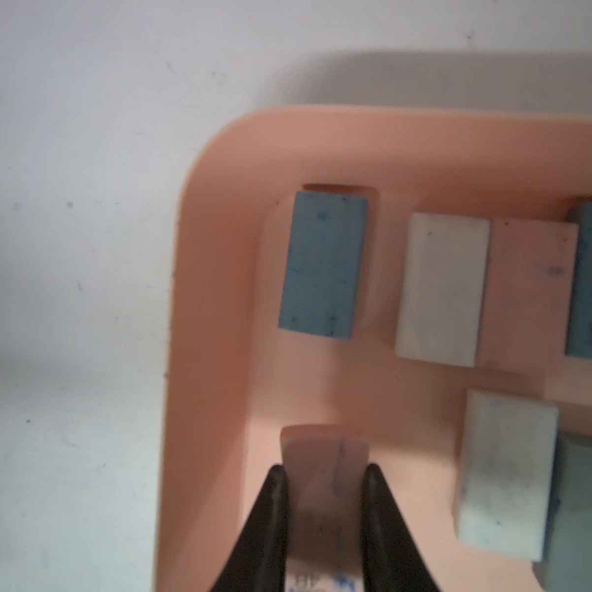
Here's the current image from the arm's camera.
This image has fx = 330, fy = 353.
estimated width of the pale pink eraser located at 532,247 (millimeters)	25
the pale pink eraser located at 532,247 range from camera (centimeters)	10.2
